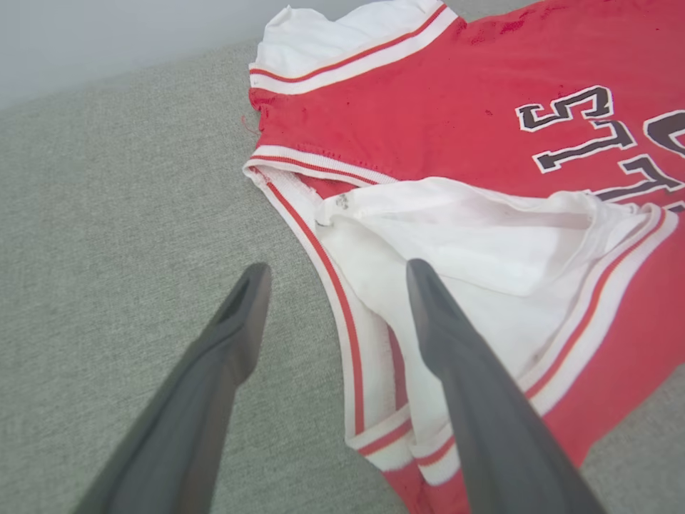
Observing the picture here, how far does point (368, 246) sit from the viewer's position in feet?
0.560

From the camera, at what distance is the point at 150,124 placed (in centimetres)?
24.0

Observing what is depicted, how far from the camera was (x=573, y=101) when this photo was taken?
215 mm

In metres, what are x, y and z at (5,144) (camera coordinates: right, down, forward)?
(-0.247, -0.082, 0.252)

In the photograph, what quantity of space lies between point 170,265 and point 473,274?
0.493ft

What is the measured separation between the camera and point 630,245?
15.5cm

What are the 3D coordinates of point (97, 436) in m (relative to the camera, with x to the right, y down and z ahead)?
(-0.103, 0.076, 0.150)

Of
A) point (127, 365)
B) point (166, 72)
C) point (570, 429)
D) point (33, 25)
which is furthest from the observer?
point (33, 25)

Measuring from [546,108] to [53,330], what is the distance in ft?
0.995

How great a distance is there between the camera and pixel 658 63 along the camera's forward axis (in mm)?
229

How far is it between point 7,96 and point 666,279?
2.103 feet

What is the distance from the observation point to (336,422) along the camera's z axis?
14.6 cm

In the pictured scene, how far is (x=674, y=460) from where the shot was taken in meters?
0.133

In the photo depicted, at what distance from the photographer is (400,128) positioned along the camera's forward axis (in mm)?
213

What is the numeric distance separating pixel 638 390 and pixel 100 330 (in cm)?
24.4

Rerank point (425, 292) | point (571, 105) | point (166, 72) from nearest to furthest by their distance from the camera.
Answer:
point (425, 292) → point (571, 105) → point (166, 72)

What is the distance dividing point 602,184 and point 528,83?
0.302ft

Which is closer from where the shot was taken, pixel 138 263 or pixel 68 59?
pixel 138 263

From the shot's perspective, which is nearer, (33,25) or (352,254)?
(352,254)

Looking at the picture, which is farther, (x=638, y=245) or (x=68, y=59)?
(x=68, y=59)

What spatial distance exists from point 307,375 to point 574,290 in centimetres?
12.4

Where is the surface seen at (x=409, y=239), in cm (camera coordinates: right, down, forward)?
(3.2, -0.9, 16.3)

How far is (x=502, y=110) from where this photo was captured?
0.704 feet
